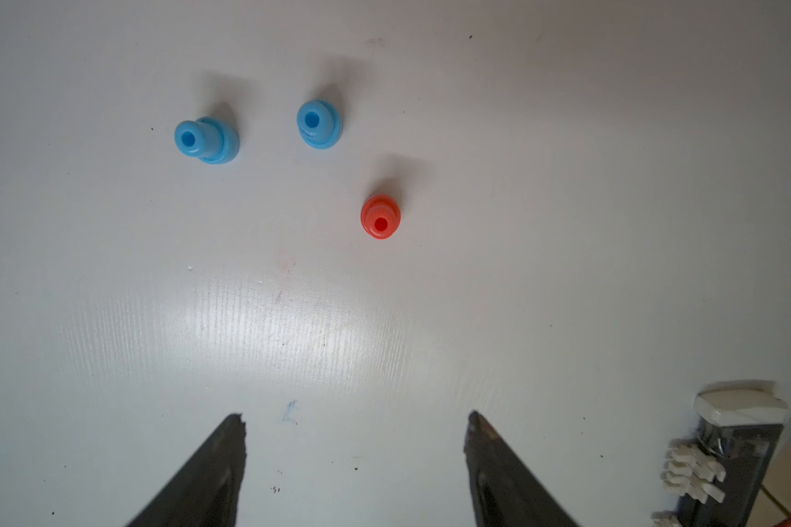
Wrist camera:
Follow the gripper's pointing line: does it get within 1.9 cm of the round red cap seen at <382, 215>?

no

How much more forward travel do the fingers need to be level with the round red cap seen at <382, 215>? (in centimetres) A rough figure will do. Tell me briefly.

Around 11 cm to go.

